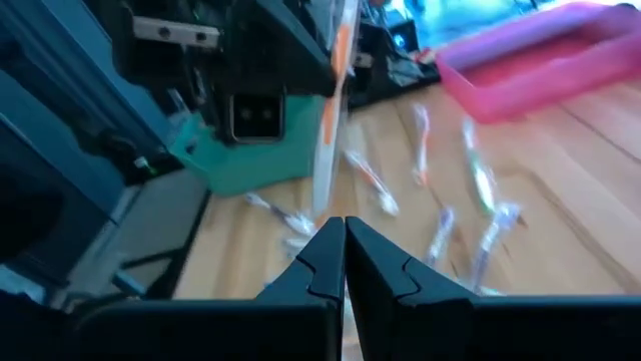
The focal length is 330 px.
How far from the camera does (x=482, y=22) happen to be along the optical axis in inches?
111.64

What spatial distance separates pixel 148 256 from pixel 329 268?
7.517ft

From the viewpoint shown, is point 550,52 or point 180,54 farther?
point 550,52

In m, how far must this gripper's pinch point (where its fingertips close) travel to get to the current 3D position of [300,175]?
0.444

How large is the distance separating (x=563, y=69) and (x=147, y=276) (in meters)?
2.090

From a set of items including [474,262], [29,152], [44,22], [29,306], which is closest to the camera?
[474,262]

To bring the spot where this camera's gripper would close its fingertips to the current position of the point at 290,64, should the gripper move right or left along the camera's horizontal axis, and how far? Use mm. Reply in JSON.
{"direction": "left", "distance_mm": 26}

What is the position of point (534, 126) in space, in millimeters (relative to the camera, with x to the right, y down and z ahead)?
(298, -70, 447)

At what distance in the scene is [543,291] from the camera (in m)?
0.286

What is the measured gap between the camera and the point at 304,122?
480 mm

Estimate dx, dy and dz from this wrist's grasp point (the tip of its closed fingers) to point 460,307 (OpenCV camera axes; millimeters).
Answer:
(7, -3, -70)

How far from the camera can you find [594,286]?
0.274 m

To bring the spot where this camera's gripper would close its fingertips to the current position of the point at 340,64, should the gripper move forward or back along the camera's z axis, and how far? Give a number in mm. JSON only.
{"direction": "forward", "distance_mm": 55}

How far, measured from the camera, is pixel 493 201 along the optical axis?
37.7cm

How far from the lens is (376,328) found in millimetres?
72

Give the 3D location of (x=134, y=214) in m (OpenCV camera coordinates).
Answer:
(-1.445, 0.285, 2.545)

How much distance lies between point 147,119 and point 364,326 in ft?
12.065

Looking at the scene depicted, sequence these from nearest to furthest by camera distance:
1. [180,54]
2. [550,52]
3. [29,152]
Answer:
[180,54] → [550,52] → [29,152]

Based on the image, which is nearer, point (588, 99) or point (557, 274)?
point (557, 274)

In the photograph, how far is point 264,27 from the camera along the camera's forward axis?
18.6cm

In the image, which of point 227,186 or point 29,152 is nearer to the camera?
point 227,186

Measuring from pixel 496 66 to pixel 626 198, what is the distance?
1.153 ft

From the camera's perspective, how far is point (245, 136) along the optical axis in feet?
0.839

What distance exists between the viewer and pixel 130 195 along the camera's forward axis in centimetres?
273.6

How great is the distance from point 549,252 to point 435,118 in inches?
11.49

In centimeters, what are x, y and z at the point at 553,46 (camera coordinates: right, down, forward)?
(41.7, -23.2, 57.3)

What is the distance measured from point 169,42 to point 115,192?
2845 millimetres
